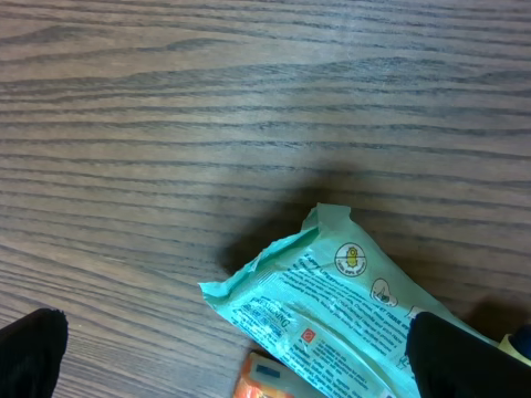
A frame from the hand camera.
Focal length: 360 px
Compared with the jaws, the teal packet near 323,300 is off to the right.
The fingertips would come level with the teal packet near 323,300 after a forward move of 4.4 centimetres.
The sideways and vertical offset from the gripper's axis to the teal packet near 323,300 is 3.5 centimetres right and 2.8 centimetres down.
